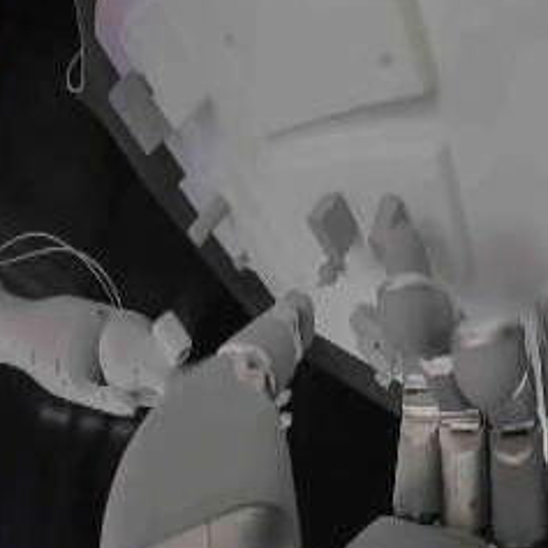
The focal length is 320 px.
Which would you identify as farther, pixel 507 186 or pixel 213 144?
pixel 213 144

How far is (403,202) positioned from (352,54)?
49 mm

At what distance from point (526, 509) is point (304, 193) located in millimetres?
154

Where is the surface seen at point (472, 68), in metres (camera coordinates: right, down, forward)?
(0.051, -0.050, 0.070)

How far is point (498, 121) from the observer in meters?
0.07

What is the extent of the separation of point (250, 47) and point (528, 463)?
163 millimetres

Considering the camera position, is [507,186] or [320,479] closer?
[507,186]

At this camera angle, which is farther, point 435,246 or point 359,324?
point 359,324

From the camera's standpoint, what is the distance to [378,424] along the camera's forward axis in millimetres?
858

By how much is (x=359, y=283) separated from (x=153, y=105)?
22.1 cm

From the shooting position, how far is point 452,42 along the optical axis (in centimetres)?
7.1

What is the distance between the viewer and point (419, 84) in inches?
3.11

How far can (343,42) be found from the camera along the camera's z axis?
92 mm

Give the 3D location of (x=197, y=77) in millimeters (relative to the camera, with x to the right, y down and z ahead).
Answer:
(-53, -98, 191)

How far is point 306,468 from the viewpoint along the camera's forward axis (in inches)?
37.35

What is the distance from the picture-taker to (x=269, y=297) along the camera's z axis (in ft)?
1.58

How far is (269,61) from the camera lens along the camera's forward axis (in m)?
0.13

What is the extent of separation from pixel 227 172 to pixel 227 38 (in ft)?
0.36

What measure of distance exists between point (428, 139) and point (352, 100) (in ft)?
0.10

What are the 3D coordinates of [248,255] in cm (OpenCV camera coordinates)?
(-2.6, -1.5, 33.1)

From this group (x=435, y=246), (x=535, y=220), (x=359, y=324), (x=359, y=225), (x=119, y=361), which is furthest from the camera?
(x=119, y=361)

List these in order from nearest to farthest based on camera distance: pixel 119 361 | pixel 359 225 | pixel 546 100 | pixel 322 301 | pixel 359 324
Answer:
pixel 546 100 < pixel 359 225 < pixel 359 324 < pixel 322 301 < pixel 119 361

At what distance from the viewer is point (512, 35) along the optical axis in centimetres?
5.6
